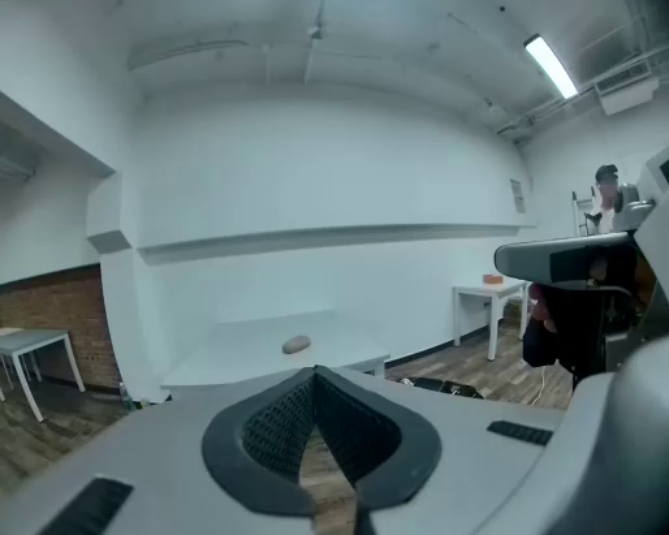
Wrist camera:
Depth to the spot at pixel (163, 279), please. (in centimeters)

Estimated at 136.5 cm.

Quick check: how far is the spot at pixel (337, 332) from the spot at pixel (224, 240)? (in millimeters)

Best guess: 1204 mm.

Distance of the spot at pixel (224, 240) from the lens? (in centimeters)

About 151.9 cm.

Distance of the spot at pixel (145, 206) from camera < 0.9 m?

No

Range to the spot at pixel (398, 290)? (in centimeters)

Roughly 200.4 cm.

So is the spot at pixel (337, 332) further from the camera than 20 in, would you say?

Yes

